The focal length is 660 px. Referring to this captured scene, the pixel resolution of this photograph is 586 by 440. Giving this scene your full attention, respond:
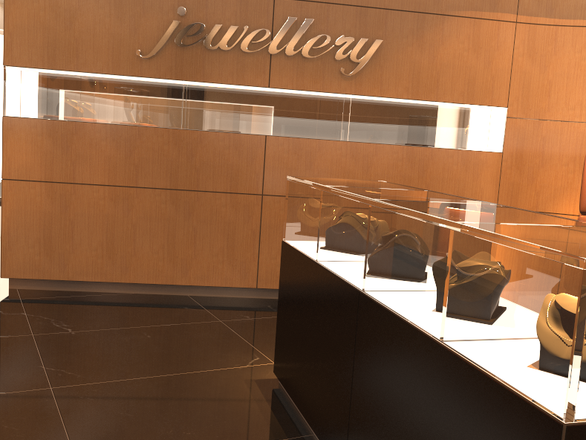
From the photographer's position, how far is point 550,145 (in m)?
5.85

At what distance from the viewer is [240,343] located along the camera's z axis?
4.61 meters

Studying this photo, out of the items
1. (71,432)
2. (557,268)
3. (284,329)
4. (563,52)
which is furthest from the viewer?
(563,52)

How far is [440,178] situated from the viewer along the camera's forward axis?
5864mm

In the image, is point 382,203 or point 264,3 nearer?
point 382,203

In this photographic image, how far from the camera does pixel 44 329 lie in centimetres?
466

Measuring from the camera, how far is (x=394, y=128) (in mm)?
5779

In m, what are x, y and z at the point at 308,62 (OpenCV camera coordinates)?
(0.14, -1.35, 5.64)

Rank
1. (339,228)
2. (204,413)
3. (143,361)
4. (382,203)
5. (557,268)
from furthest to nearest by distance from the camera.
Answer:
(143,361) → (204,413) → (339,228) → (382,203) → (557,268)

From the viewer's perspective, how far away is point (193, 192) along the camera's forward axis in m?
5.70

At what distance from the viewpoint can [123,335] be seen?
4631 millimetres

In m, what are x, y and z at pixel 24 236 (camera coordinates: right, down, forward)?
(-2.24, 0.14, 5.63)

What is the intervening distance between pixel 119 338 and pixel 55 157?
6.03 ft

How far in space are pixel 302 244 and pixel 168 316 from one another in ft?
6.84

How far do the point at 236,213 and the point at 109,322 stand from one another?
1.44 metres

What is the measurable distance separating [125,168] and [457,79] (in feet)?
9.77

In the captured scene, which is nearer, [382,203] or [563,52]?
[382,203]

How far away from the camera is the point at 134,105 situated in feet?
18.3

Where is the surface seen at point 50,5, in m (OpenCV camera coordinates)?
(-1.95, -1.73, 5.41)

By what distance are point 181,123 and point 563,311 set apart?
15.0 feet

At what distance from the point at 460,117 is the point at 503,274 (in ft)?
14.3

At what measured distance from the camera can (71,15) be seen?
5.43 meters
